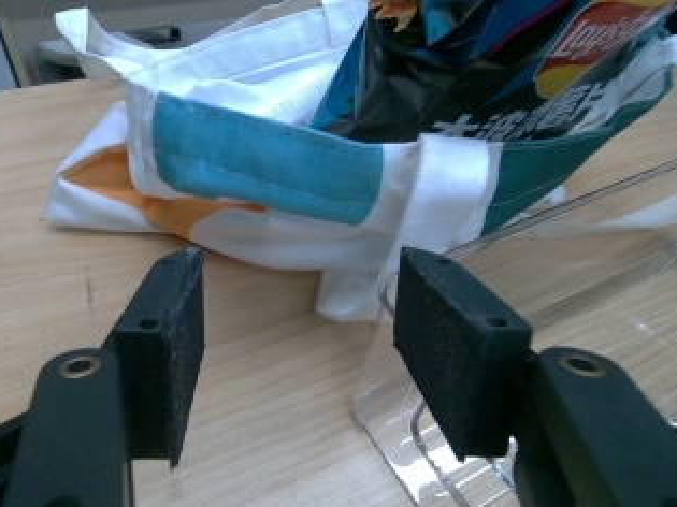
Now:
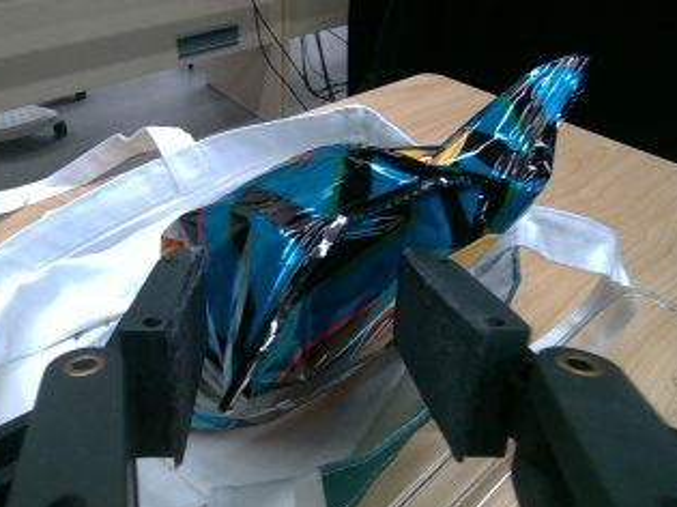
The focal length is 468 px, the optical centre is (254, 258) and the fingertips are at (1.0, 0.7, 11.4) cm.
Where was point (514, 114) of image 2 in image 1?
out of view
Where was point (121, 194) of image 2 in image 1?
[280, 34]
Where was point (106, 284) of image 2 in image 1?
[258, 108]
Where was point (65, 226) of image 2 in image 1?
[233, 51]
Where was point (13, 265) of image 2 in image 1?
[190, 71]
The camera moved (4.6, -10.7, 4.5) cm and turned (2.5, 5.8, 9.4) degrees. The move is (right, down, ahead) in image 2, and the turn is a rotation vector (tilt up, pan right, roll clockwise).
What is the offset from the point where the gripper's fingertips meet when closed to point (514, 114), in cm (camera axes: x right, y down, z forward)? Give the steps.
Same point in image 1: out of view, so can't triangulate
Depth ≈ 14.0 cm
Right of the camera = (x - centre x) · depth / focal length = (514 - 254) · 14.0 / 468 = 7.8 cm
Down from the camera = (y - centre y) · depth / focal length = (114 - 258) · 14.0 / 468 = -4.3 cm
From the fingertips = (right, down, depth) - fingertips = (7.8, -4.3, 14.0) - (1.0, 0.7, 11.4) = (6.8, -5.0, 2.6) cm
Would the fingertips close on that exact spot? no
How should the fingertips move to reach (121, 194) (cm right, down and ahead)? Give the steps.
Same point in image 1: (280, 34)
Lens distortion: small
With the camera's turn undone = (280, 34) rotated by (-2.5, -5.8, -9.4) degrees = (198, 60)
Disparity in y = 60 - 194 = -134 px
Pixels from centre = 60 - 258 = -198 px
Depth = (focal length · move down - pixels from centre · move ahead) / disparity = (468 · (-10.7) - (-198) · 4.5) / (-134) = (-5007.6 - (-891)) / (-134) = -4116.6 / (-134) = 30.7 cm
Right of the camera = (x - centre x) · depth / focal length = (121 - 254) · 30.7 / 468 = -8.7 cm
Down from the camera = (y - centre y) · depth / focal length = (194 - 258) · 30.7 / 468 = -4.2 cm
From the fingertips = (right, down, depth) - fingertips = (-8.7, -4.2, 30.7) - (1.0, 0.7, 11.4) = (-9.7, -4.9, 19.3) cm
Would the fingertips close on that exact spot? no
